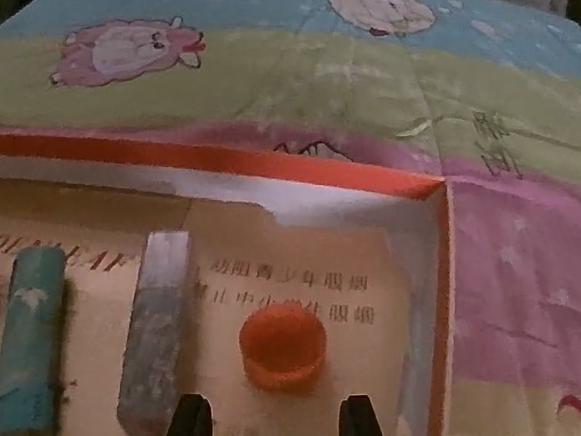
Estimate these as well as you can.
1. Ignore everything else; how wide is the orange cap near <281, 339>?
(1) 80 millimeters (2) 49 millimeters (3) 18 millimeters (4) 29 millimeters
4
